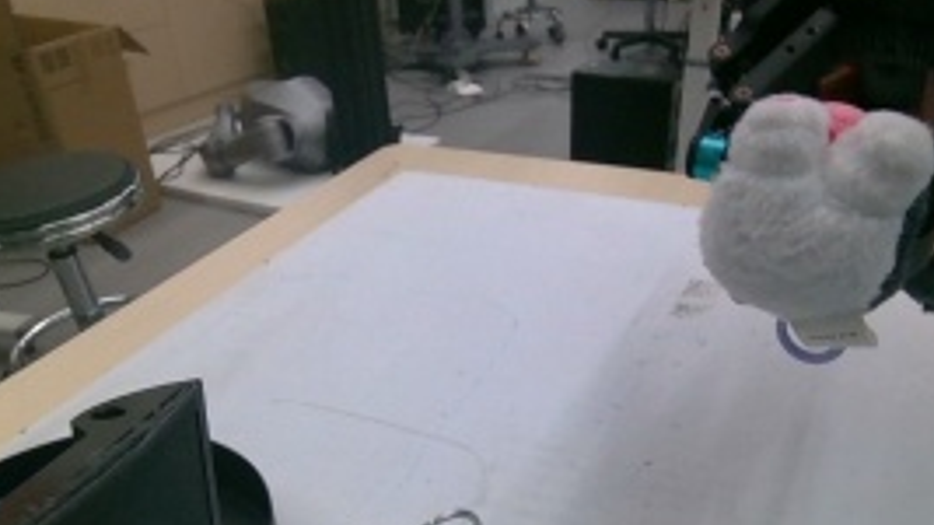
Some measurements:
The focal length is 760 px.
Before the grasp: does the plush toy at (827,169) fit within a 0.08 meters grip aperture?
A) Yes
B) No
A
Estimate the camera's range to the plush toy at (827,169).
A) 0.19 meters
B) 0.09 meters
A
